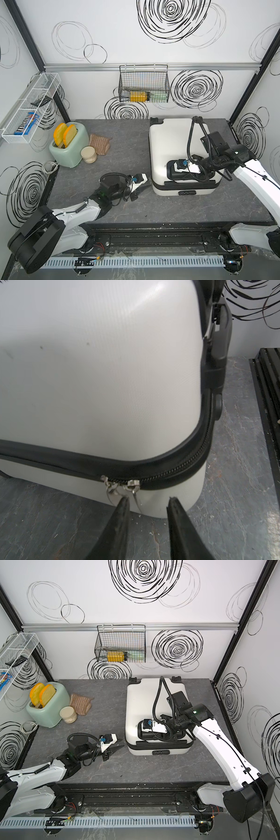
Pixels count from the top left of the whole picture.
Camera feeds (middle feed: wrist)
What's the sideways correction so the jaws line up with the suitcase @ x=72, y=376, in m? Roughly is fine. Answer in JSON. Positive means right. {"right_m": -0.04}
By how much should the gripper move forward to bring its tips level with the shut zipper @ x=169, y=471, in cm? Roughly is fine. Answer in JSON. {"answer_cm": 2}
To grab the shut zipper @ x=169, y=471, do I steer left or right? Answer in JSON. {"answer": "right"}
